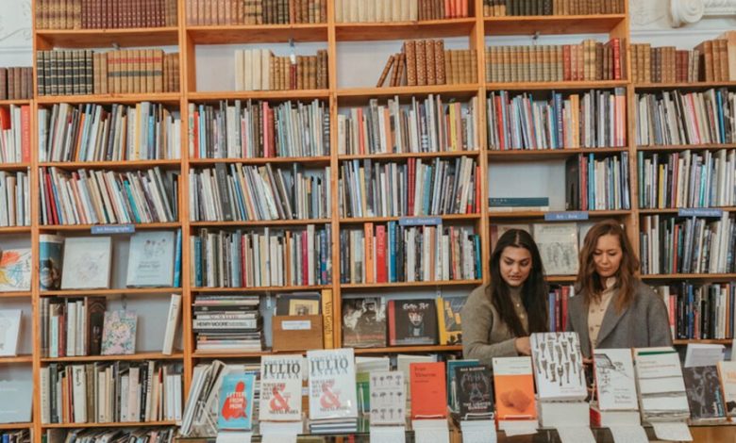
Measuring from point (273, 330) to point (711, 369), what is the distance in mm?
2607

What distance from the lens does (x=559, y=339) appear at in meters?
2.34

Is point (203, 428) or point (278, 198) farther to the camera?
point (278, 198)

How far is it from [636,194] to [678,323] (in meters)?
0.80

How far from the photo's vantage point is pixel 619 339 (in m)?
3.04

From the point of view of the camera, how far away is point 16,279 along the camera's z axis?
14.9 feet

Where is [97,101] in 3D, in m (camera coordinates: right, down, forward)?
(-1.61, -0.72, 4.47)

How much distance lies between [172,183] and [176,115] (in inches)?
18.4

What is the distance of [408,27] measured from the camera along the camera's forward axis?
4566 millimetres

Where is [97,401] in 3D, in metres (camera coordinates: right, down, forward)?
(-1.60, 1.06, 4.42)

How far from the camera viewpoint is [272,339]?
4.50 m

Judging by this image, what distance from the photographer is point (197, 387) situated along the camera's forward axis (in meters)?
2.37

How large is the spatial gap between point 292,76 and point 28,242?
200cm

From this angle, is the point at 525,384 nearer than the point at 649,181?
Yes

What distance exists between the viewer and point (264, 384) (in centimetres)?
232

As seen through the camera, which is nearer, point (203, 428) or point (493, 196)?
point (203, 428)

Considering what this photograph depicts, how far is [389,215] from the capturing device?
4445 mm

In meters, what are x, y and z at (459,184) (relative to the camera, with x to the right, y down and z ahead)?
(0.54, -0.22, 4.44)

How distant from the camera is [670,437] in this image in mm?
2176

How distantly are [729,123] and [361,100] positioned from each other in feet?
7.23

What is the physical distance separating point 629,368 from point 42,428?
3.53 meters
